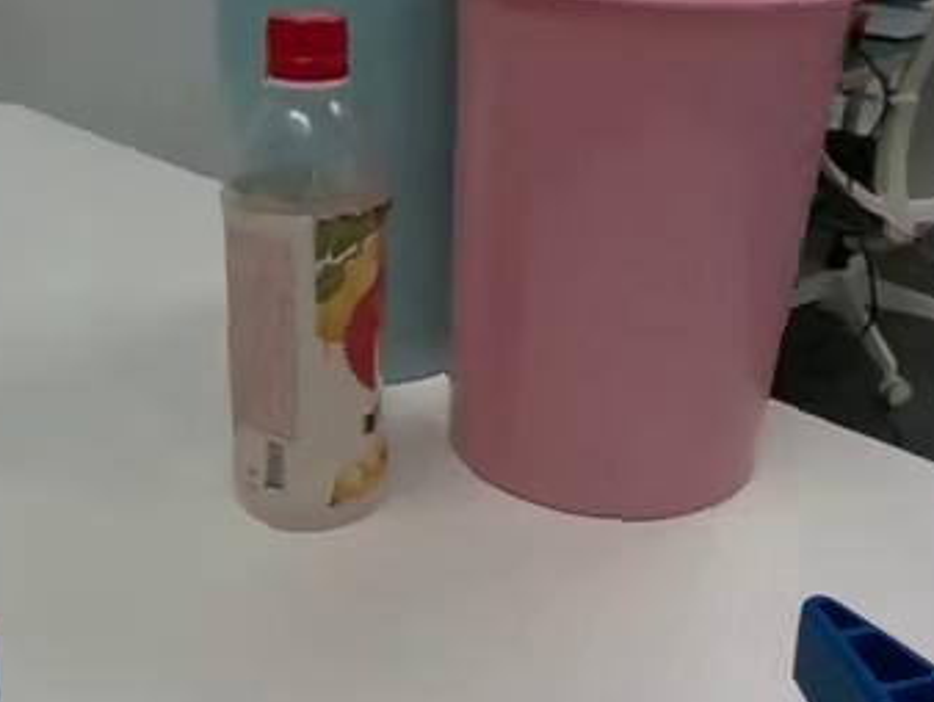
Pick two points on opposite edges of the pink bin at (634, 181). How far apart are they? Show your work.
Actual size ≈ 14.1 cm
Edge pixels: (458, 226), (800, 239)
Size in the image = √((800 - 458)² + (239 - 226)²) = 342 px
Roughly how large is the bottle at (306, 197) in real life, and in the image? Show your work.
Actual size ≈ 20.7 cm
Edge pixels: (306, 15), (306, 529)
Size in the image = 529 - 15 = 514 px
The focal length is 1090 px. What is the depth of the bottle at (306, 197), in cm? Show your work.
Depth = focal length · actual size / size in the image = 1090 · 20.7 / 514 = 43.9 cm
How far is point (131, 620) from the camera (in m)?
0.41
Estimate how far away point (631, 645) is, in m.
0.40
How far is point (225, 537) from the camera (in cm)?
45.4
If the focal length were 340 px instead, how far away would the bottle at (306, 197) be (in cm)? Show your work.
Depth = focal length · actual size / size in the image = 340 · 20.7 / 514 = 13.7 cm
